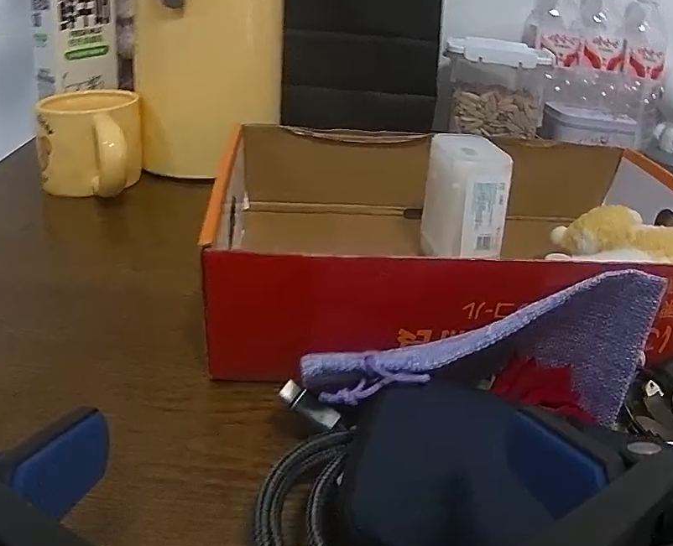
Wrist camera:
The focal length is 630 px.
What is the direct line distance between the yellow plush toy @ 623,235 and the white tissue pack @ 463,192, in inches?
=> 4
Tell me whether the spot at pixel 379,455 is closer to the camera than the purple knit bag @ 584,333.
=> yes
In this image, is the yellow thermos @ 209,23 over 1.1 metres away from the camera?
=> no
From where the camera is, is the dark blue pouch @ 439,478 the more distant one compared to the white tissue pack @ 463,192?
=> no
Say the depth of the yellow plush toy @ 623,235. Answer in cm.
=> 37
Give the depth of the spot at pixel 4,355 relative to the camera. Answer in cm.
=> 31
